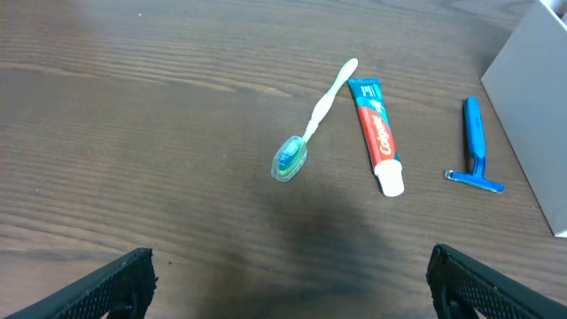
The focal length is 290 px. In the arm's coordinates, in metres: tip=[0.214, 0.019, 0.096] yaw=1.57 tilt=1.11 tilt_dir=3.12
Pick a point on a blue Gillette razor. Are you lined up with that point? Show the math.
Blue Gillette razor: at (473, 178)
Where the gripper would land if it went straight down: (276, 317)
Gap right in the picture ≈ 0.159 m
Gap up in the picture ≈ 0.100 m
Picture right, in the arm's axes = (cos(yaw), sin(yaw)) = (cos(1.57), sin(1.57)) = (0.001, 1.000)
Picture up, in the arm's axes = (-sin(yaw), cos(yaw)) = (-1.000, 0.001)
Move = gap right × picture right + gap up × picture up = 0.159 × (0.001, 1.000) + 0.100 × (-1.000, 0.001) = (-0.100, 0.159) m
Target = tip + move = (0.214, 0.019) + (-0.100, 0.159) = (0.114, 0.178) m
Length of the move = √((-0.100)² + 0.159²) = 0.188 m
Lined up (within 0.02 m)? 0.188 ≥ 0.02, so no
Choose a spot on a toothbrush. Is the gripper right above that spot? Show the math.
Toothbrush: at (290, 158)
Where the gripper would land if it went straight down: (276, 317)
Gap right in the picture ≈ 0.008 m
Gap up in the picture ≈ 0.112 m
Picture right, in the arm's axes = (cos(yaw), sin(yaw)) = (cos(1.57), sin(1.57)) = (0.001, 1.000)
Picture up, in the arm's axes = (-sin(yaw), cos(yaw)) = (-1.000, 0.001)
Move = gap right × picture right + gap up × picture up = 0.008 × (0.001, 1.000) + 0.112 × (-1.000, 0.001) = (-0.112, 0.008) m
Target = tip + move = (0.214, 0.019) + (-0.112, 0.008) = (0.102, 0.027) m
Length of the move = √((-0.112)² + 0.008²) = 0.112 m
Lined up (within 0.02 m)? 0.112 ≥ 0.02, so no
